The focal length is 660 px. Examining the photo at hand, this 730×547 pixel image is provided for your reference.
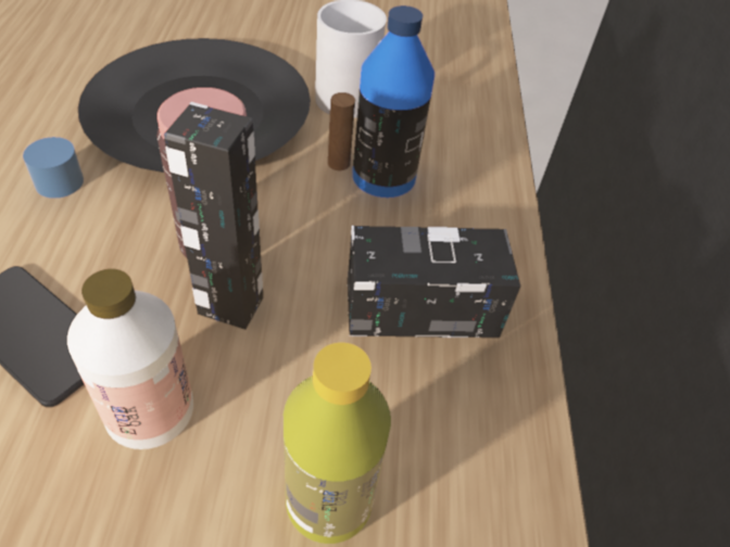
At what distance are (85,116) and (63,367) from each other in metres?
0.315

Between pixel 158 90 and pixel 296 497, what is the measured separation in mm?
545

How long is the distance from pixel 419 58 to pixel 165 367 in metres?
0.349

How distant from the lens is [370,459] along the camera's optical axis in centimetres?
36.7

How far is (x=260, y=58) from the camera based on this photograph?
807mm

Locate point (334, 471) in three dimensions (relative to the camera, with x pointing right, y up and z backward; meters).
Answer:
(-0.017, -0.110, -0.363)

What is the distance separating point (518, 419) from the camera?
0.530 meters

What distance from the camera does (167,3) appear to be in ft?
2.992

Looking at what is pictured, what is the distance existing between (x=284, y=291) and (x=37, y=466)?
242 mm

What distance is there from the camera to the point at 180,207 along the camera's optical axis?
1.544ft

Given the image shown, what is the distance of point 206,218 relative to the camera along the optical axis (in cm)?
47.0

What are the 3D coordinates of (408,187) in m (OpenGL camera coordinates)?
(0.046, 0.090, -0.690)

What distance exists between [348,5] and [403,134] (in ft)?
0.695

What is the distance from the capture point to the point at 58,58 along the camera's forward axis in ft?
2.649

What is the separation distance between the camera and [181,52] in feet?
2.645

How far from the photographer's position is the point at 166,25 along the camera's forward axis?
0.875 m

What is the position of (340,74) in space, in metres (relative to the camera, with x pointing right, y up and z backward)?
(-0.027, 0.221, -0.727)

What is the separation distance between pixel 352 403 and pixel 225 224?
0.186 meters
